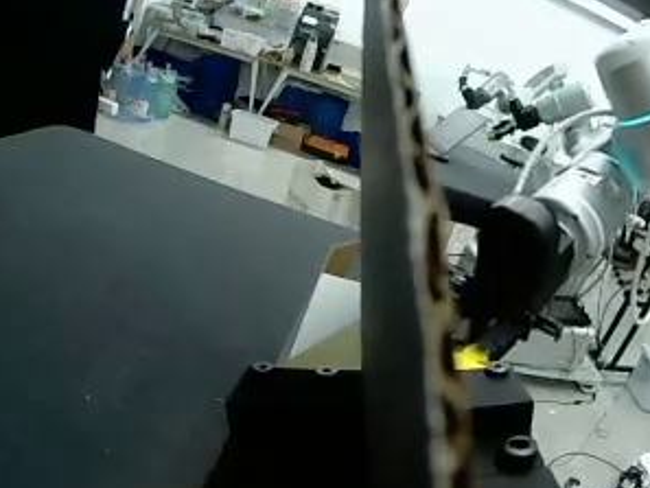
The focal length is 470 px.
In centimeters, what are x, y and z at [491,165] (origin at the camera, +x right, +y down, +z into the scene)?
(72.9, -33.5, 191.7)

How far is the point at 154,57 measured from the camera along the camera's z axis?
428.5cm

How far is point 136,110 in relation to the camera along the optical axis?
11.384 feet

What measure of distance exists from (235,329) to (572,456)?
157.9cm

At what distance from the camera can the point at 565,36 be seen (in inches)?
163.04

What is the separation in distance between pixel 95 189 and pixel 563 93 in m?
1.35

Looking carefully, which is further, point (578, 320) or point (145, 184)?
point (578, 320)

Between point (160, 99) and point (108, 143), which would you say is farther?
point (160, 99)

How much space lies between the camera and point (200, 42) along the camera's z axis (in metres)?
4.10

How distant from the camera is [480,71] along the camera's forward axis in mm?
4216

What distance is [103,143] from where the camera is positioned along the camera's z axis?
2.325 ft

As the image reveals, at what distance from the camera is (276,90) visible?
4.26 meters

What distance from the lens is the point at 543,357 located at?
173.5 centimetres

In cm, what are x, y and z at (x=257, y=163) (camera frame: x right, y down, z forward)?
(-54.3, -63.0, 360.5)

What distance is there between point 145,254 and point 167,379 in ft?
0.60

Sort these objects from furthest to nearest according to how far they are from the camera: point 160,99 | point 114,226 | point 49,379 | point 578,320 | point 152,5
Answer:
1. point 152,5
2. point 160,99
3. point 578,320
4. point 114,226
5. point 49,379

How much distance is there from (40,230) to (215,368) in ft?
0.81

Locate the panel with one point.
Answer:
[405, 259]
